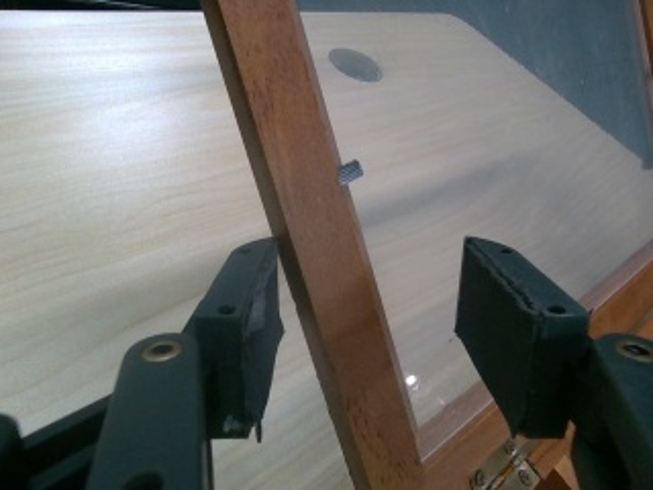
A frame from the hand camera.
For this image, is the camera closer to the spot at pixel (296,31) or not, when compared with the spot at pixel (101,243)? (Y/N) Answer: Y
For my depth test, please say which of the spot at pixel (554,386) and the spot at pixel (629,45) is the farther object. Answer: spot at pixel (629,45)
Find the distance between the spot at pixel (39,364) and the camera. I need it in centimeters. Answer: 15.7
